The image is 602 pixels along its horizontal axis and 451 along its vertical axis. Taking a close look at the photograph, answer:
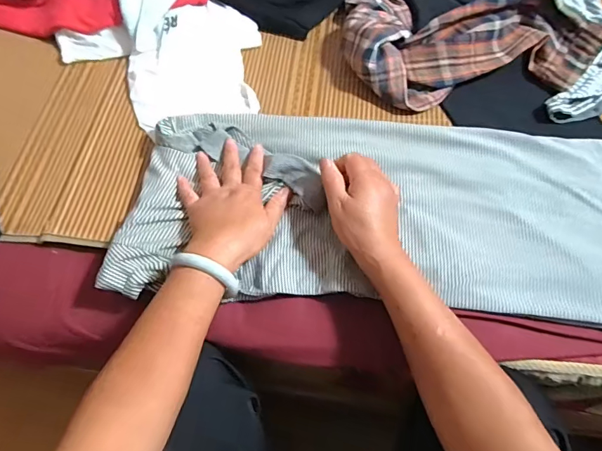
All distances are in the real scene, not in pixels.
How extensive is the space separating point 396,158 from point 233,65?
0.939 feet

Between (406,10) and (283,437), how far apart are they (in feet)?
1.985

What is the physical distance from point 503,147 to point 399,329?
0.960 feet

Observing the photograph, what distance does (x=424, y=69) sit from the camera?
1.914ft

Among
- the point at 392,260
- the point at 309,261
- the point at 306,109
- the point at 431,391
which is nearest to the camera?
the point at 431,391

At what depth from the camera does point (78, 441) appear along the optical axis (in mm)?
335

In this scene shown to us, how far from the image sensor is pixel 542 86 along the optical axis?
59.9 centimetres

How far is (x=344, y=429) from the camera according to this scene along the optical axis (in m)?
0.538

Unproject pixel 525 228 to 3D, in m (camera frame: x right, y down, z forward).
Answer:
(0.258, 0.003, 0.493)

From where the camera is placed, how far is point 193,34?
64.0 cm

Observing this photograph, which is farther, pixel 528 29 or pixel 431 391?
pixel 528 29

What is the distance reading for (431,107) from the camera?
0.587 metres

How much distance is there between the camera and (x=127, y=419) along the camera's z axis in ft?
1.170

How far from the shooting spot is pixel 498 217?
50.0 cm

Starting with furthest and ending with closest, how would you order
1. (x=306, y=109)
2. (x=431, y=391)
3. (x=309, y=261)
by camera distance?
(x=306, y=109) > (x=309, y=261) > (x=431, y=391)

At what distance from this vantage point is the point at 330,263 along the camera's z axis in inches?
18.73

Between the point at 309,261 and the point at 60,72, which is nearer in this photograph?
the point at 309,261

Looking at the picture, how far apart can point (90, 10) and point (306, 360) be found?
0.622 metres

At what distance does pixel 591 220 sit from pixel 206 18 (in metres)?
0.587

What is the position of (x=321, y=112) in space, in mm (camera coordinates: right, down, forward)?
(28, -157, 598)

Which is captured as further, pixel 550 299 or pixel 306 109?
pixel 306 109

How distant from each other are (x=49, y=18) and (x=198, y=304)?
1.897 feet

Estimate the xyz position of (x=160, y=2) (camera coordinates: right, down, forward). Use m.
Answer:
(-0.206, -0.328, 0.636)
